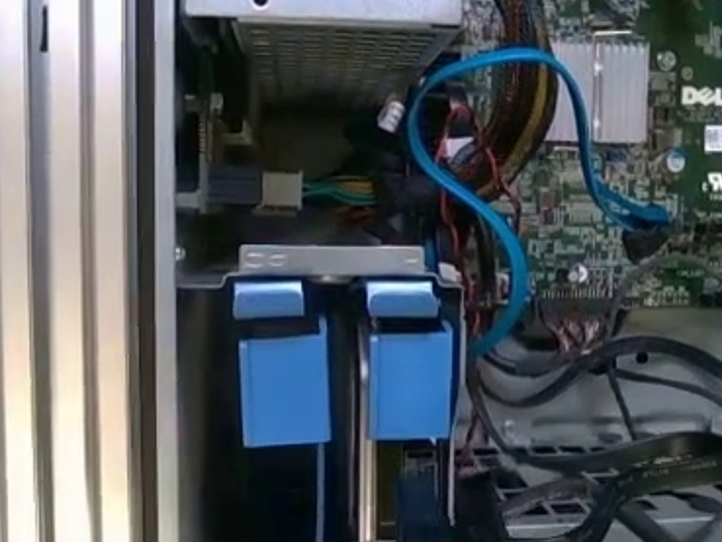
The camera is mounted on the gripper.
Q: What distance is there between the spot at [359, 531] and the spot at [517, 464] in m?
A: 0.140 metres
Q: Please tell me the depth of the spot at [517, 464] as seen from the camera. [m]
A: 0.319 metres
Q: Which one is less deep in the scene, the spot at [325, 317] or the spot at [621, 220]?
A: the spot at [325, 317]
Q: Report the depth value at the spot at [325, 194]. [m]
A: 0.250 metres
